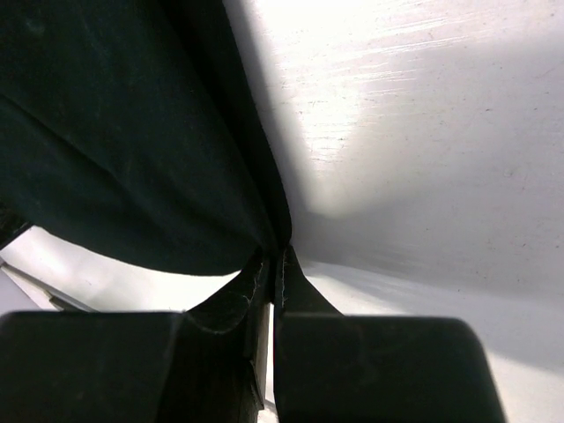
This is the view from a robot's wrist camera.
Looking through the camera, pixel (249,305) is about 8.4 cm away.
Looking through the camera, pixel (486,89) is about 7.7 cm away.
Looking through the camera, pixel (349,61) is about 8.8 cm away.
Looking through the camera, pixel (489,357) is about 13.4 cm away.
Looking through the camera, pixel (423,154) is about 9.5 cm away.
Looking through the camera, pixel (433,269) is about 12.0 cm away.
